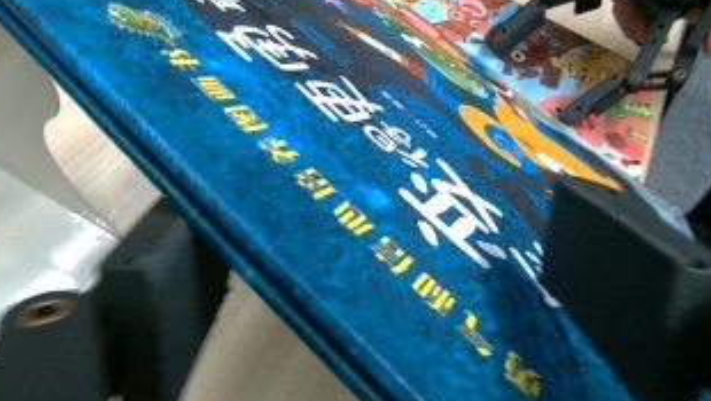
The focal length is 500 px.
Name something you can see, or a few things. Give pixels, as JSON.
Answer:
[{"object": "blue book", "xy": [340, 161]}]

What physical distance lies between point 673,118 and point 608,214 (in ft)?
5.081

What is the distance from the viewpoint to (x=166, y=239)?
0.234 ft

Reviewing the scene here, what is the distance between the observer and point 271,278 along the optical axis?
0.238 feet

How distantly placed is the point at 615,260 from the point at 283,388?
204 millimetres

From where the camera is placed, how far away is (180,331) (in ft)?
0.242

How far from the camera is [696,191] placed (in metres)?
1.255

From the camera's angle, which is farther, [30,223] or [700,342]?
[30,223]

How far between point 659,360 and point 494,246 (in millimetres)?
50

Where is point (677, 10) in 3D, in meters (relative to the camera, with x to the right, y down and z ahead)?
(0.188, -0.111, 0.287)

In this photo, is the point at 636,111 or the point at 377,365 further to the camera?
the point at 636,111

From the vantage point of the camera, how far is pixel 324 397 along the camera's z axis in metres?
0.252

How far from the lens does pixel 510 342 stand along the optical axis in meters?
0.087

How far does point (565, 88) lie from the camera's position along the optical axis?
343 millimetres

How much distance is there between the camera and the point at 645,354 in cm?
7.5

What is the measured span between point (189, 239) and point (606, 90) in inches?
11.37

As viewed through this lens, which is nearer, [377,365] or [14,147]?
[377,365]

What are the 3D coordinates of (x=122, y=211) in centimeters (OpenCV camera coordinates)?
(-12.9, 0.6, 27.3)
